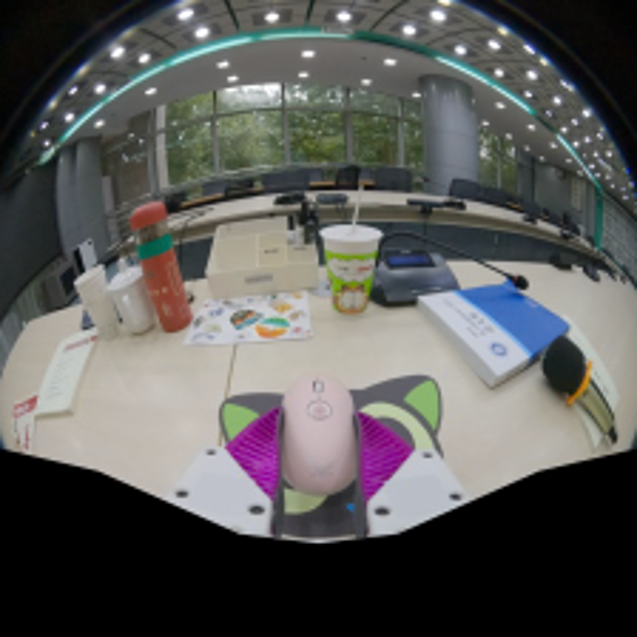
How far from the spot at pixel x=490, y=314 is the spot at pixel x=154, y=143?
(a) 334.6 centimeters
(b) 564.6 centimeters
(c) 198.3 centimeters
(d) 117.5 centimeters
(b) 564.6 centimeters
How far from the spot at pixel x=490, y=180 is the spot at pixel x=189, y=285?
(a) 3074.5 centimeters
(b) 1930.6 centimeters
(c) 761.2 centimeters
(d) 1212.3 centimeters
(c) 761.2 centimeters
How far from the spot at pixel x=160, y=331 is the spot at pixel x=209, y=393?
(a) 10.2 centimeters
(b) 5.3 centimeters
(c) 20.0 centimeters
(c) 20.0 centimeters
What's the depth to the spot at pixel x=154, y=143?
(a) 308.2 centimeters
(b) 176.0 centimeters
(a) 308.2 centimeters
